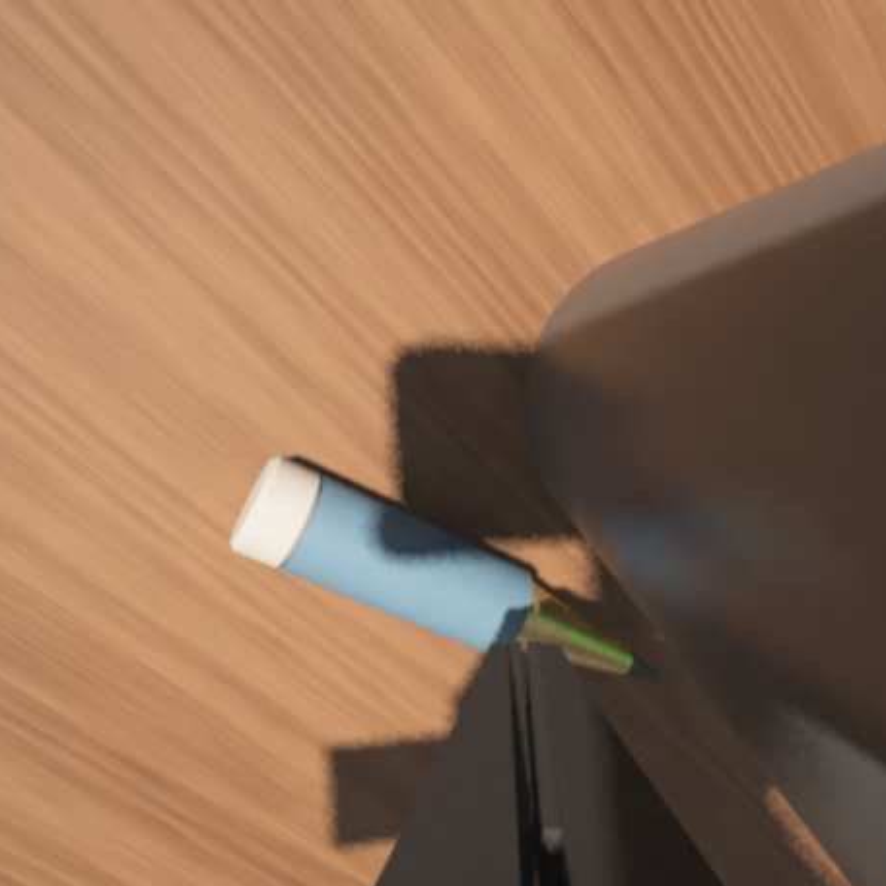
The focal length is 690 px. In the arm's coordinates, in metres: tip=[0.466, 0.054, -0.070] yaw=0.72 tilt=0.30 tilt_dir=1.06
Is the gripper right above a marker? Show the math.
Marker: pixel (410, 570)
Spot straight below the gripper: (485, 622)
Error right in the picture ≈ -0.013 m
Error up in the picture ≈ 0.011 m
Picture right, in the arm's axes = (cos(yaw), sin(yaw)) = (cos(0.72), sin(0.72)) = (0.752, 0.659)
Picture up, in the arm's axes = (-sin(yaw), cos(yaw)) = (-0.659, 0.752)
Move = error right × picture right + error up × picture up = -0.013 × (0.752, 0.659) + 0.011 × (-0.659, 0.752) = (-0.017, 0.000) m
Target = tip + move = (0.466, 0.054) + (-0.017, 0.000) = (0.449, 0.054) m
Distance to move = √((-0.017)² + 0.000²) = 0.017 m
Lined up (within 0.02 m)? 0.017 < 0.02, so yes
